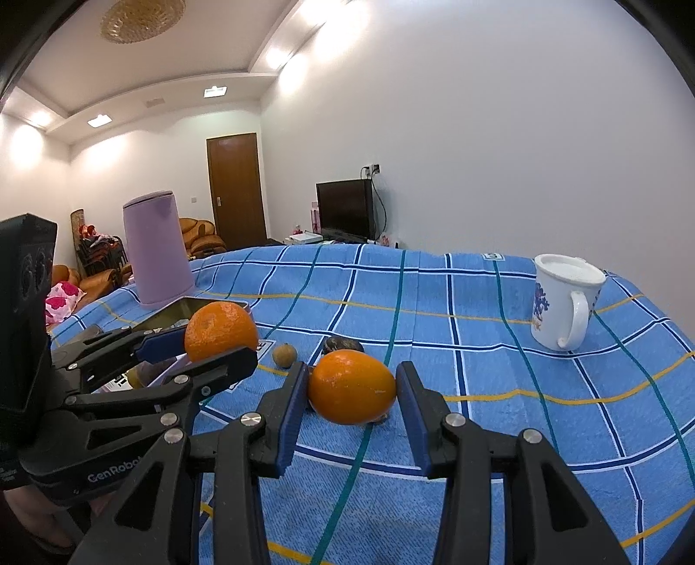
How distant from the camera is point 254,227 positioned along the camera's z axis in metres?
4.264

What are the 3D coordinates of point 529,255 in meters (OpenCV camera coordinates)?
(0.845, -0.205, 1.039)

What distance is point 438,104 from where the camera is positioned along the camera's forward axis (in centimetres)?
114.9

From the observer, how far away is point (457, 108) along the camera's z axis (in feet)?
3.508

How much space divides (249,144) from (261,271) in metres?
4.425

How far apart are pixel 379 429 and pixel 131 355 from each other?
18.6cm

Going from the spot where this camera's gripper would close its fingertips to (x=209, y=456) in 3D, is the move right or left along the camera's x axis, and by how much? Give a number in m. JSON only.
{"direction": "left", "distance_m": 0.043}

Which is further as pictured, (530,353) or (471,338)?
(471,338)

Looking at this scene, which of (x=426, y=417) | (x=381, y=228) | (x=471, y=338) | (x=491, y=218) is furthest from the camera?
(x=381, y=228)

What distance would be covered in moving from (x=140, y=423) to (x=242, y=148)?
4.776 meters

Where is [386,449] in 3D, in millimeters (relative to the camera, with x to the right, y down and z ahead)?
(27, 109, 171)

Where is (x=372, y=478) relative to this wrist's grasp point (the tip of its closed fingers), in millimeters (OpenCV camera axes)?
(14, 82, 19)

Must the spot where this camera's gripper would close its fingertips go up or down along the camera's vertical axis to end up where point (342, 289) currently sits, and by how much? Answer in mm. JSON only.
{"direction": "up", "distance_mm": 52}

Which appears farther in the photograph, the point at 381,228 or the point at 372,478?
the point at 381,228

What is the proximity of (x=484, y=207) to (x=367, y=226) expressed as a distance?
884 millimetres

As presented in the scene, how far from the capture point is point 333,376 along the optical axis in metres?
0.109

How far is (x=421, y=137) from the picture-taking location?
4.412 ft

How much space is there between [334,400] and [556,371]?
0.821ft

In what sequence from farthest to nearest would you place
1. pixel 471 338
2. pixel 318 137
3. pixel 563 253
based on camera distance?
pixel 318 137 → pixel 563 253 → pixel 471 338

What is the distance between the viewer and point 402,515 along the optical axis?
0.120m

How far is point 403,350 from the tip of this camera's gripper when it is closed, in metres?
0.163

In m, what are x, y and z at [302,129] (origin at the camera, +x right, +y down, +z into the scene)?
(-0.526, -1.895, 2.513)

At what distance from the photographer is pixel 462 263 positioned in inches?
15.07

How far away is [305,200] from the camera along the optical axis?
2883 millimetres

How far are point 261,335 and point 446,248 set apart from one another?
137.6cm

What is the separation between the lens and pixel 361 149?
1.848m

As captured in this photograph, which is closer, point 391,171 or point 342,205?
point 391,171
